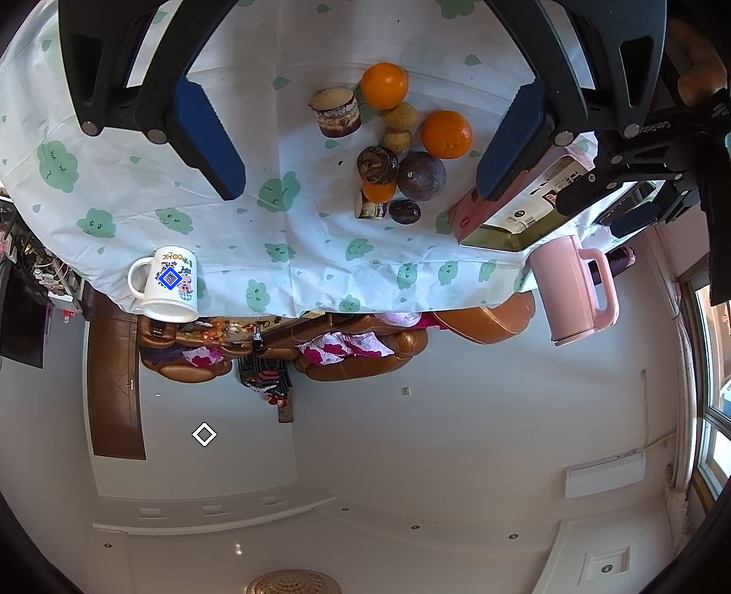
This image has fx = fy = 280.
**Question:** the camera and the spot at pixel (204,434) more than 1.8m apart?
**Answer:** Yes.

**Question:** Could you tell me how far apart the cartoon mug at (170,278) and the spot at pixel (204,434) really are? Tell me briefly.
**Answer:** Roughly 4.396m in a straight line.

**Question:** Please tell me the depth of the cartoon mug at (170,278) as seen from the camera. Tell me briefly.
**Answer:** It's about 0.333m away.

